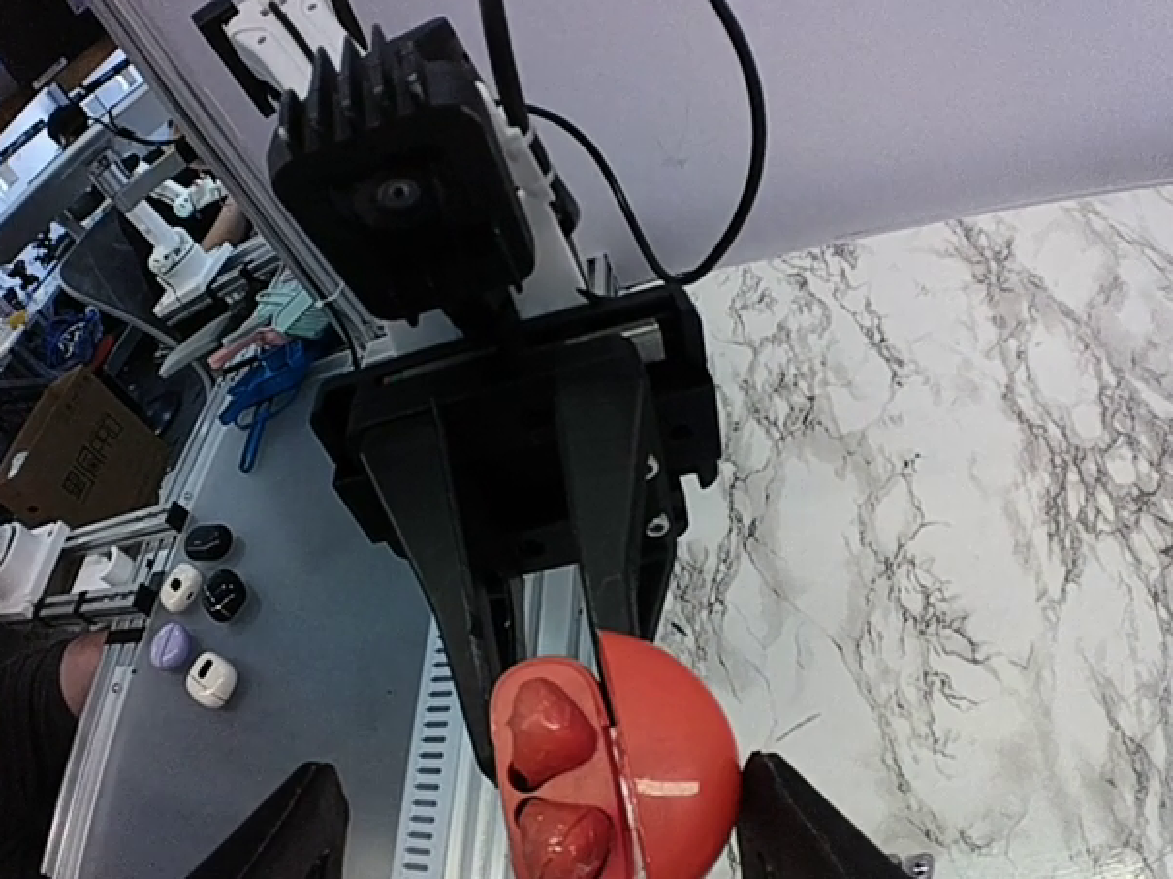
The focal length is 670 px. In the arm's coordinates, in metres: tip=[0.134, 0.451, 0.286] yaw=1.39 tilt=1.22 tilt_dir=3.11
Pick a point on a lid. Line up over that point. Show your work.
Lid: pixel (675, 736)
Going straight down, the gripper lands at: (552, 803)
Offset right in the image ~ 0.021 m
Offset up in the image ~ 0.007 m
Image right, in the arm's axes = (cos(yaw), sin(yaw)) = (cos(1.39), sin(1.39)) = (0.180, 0.984)
Image up, in the arm's axes = (-sin(yaw), cos(yaw)) = (-0.984, 0.180)
Move = offset right * image right + offset up * image up = 0.021 * (0.180, 0.984) + 0.007 * (-0.984, 0.180) = (-0.003, 0.022) m
New position = tip + move = (0.134, 0.451) + (-0.003, 0.022) = (0.131, 0.473) m
Length of the move = sqrt((-0.003)**2 + 0.022**2) = 0.022 m
Lined up before the move (within 0.02 m)? 0.022 >= 0.02, so no
